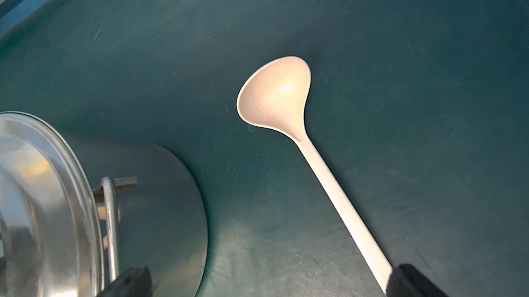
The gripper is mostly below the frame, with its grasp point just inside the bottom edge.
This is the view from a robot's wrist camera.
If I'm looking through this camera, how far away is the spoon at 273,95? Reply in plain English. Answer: The range from the camera to the spoon at 273,95 is 12 inches.
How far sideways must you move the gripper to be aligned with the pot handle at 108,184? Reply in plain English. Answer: The arm's lateral step to align the jaws with the pot handle at 108,184 is 5 inches left.
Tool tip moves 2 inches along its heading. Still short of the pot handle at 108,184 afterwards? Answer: yes
